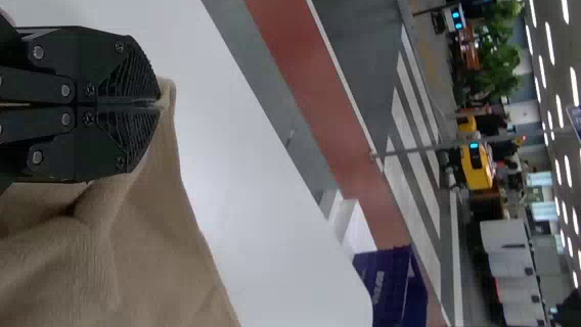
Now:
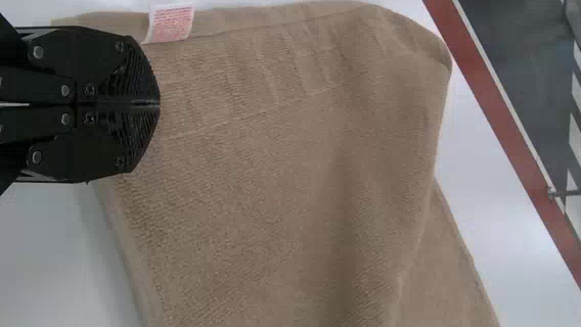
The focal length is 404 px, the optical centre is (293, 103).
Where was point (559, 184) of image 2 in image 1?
[379, 147]
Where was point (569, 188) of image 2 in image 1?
[388, 150]
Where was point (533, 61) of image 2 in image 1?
[366, 39]
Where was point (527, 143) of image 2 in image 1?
[355, 112]
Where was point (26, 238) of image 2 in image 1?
out of view
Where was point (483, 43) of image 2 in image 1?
[321, 18]
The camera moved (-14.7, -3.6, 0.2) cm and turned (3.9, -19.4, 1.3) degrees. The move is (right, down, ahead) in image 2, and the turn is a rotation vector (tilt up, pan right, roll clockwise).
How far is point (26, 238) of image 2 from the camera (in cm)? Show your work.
Same point in image 1: out of view, so can't triangulate
Depth by eye ≈ 16.5 cm
